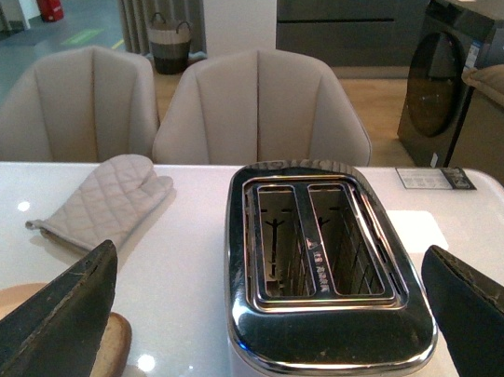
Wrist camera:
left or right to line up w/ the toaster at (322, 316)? That's right.
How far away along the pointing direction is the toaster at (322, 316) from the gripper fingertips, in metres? Looks like 0.098 metres.
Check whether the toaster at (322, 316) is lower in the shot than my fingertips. Yes.
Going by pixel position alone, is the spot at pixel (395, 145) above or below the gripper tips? In the photo, the spot at pixel (395, 145) is above the gripper tips.
